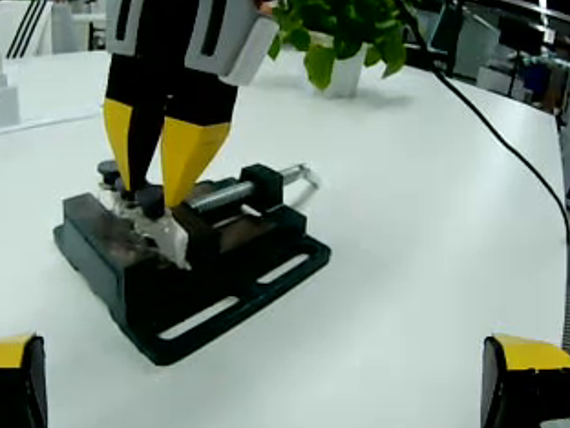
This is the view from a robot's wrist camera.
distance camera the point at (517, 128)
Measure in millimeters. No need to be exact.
Roughly 878 millimetres.

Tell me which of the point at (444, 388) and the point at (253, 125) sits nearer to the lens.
The point at (444, 388) is closer to the camera.

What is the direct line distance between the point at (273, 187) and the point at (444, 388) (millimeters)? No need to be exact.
I get 176 millimetres.

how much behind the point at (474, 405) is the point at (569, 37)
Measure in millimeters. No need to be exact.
The point at (569, 37) is 3712 millimetres farther back.

